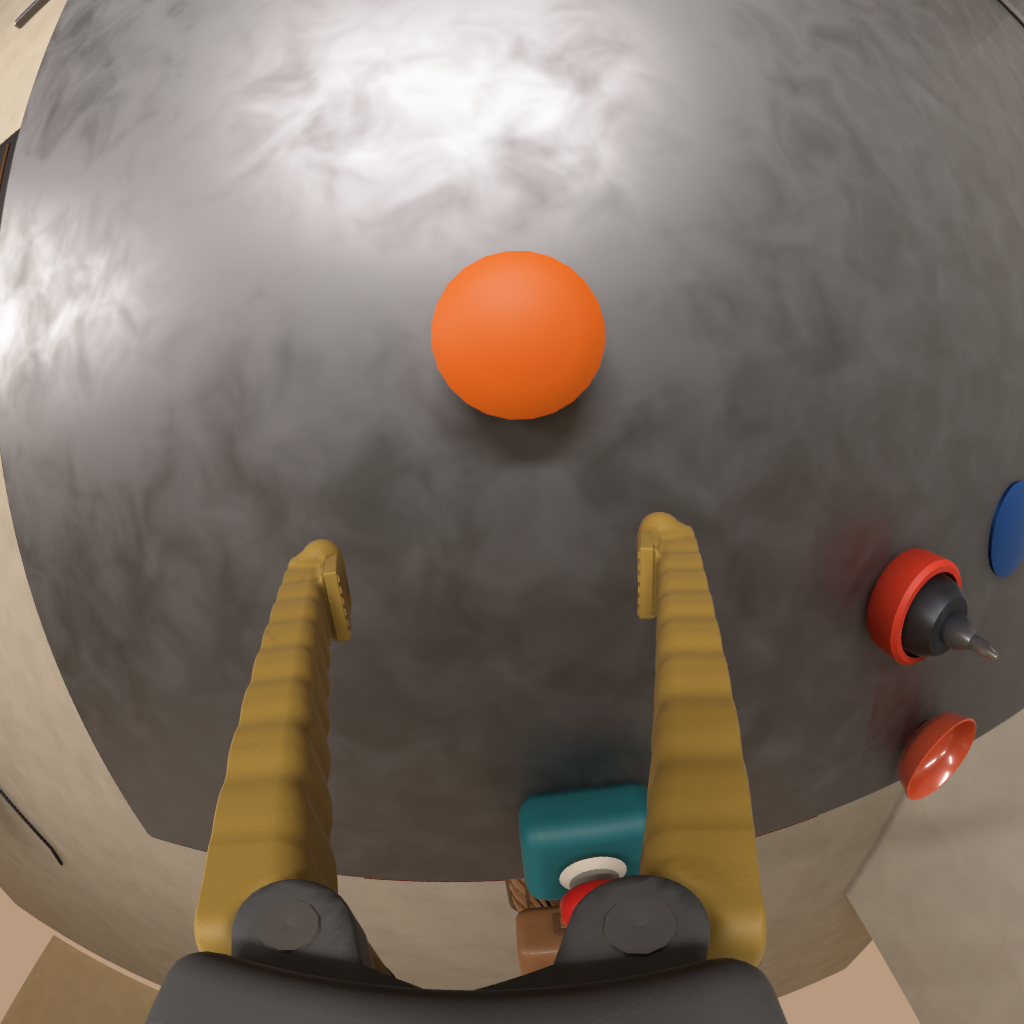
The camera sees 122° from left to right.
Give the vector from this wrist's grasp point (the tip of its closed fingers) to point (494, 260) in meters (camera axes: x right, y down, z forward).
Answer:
(0.001, -0.154, -0.010)

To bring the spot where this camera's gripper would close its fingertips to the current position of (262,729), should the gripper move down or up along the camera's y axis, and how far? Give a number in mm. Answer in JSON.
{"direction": "down", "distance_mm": 23}

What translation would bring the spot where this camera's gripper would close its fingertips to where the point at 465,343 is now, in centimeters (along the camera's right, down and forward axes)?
(-1.3, -10.8, -0.7)

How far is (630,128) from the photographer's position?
23.9 centimetres

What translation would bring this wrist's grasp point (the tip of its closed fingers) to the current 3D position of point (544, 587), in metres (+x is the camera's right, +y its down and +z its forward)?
(0.031, 0.023, 0.077)

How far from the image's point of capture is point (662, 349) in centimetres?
27.5

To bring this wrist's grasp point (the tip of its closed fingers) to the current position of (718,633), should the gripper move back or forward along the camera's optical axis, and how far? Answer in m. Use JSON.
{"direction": "back", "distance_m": 0.113}

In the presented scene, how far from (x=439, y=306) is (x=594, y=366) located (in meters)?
0.085

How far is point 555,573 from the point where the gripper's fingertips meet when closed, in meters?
0.085

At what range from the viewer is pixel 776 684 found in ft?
1.104

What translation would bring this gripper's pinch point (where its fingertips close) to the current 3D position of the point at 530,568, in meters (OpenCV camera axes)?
(0.022, 0.010, 0.074)

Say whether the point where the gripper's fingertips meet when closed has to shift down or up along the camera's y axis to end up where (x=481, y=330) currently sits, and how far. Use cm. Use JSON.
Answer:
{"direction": "up", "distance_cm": 11.5}

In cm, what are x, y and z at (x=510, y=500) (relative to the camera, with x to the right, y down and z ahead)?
(-0.1, -0.7, 29.5)

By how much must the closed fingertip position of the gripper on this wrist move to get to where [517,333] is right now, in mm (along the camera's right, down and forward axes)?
(13, -113, -8)

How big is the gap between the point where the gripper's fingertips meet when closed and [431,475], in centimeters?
8.5

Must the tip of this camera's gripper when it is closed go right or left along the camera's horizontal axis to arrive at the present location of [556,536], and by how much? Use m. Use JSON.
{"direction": "right", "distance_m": 0.038}

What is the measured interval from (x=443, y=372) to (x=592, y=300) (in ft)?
0.280

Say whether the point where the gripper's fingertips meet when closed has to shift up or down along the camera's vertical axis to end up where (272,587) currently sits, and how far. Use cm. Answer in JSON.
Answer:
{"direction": "down", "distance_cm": 2.7}

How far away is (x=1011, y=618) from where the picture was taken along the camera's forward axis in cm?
34.3

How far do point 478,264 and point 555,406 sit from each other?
0.276 ft
